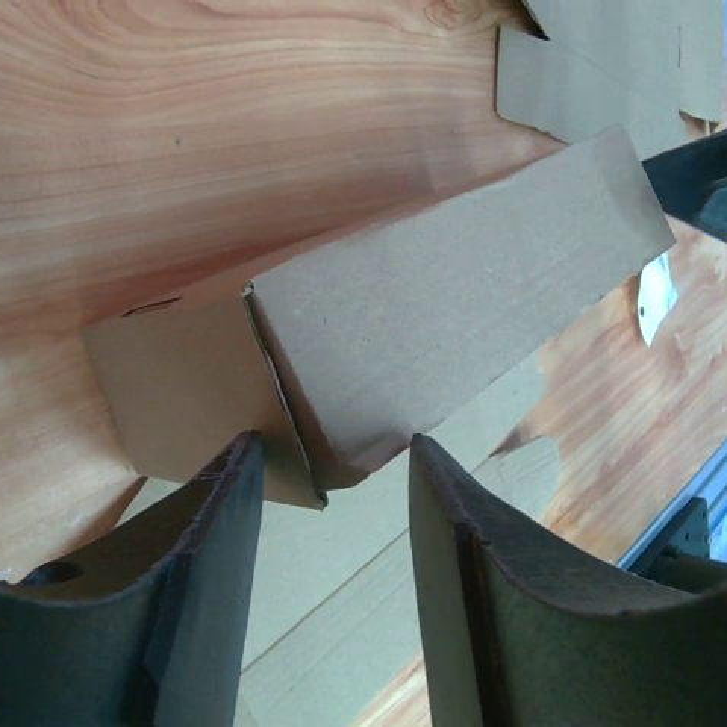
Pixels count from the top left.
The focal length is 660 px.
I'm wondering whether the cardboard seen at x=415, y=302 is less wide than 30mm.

no

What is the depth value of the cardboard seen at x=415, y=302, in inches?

Approximately 6.2in.

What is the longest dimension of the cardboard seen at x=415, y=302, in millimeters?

Maybe 201mm.

